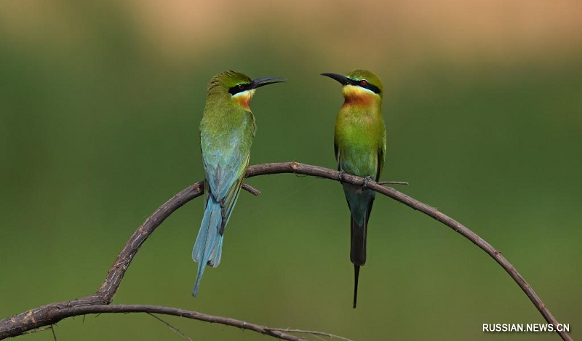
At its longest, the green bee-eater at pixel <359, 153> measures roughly twenty-six centimetres.
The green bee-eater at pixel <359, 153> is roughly six centimetres across.
